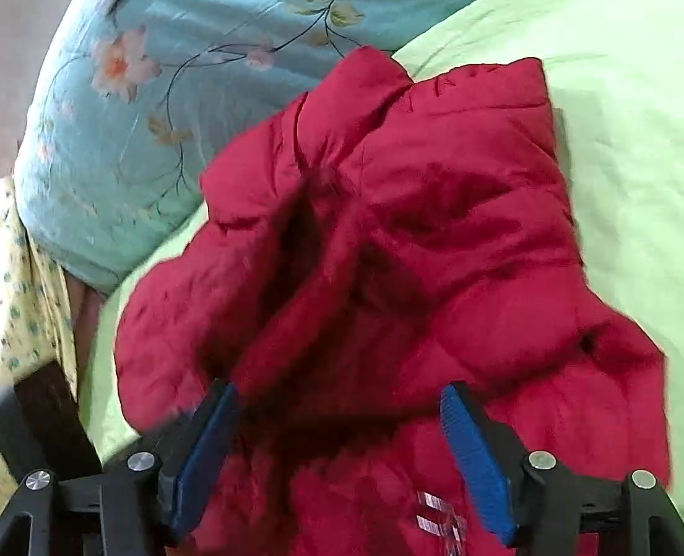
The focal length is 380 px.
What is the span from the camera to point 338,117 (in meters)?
0.305

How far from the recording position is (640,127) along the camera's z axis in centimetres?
16.3

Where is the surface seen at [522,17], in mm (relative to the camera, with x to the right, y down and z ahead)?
(161, -231, 252)

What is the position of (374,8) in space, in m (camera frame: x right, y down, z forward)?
(0.034, -0.275, 0.318)

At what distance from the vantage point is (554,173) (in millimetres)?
167

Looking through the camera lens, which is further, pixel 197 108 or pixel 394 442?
pixel 197 108

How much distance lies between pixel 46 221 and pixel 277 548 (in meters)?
0.744

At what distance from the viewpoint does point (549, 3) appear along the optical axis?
235mm

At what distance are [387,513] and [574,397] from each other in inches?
4.08

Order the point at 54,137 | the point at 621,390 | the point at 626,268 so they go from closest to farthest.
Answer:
the point at 621,390 < the point at 626,268 < the point at 54,137

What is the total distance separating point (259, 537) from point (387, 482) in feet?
0.332

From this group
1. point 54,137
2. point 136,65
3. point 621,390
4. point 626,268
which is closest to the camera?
point 621,390

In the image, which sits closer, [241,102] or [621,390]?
[621,390]

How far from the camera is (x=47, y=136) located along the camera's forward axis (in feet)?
1.448

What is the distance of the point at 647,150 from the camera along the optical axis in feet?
0.519

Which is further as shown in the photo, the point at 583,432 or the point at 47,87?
the point at 47,87

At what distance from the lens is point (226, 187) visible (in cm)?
39.4

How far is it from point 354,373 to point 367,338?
0.018m

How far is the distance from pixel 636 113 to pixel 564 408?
183 millimetres

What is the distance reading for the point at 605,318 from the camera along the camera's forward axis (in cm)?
12.8

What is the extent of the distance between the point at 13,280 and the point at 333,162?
73.4cm

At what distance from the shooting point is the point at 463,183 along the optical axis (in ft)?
0.582

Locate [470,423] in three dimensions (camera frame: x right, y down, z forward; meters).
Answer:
(0.034, 0.038, 0.092)
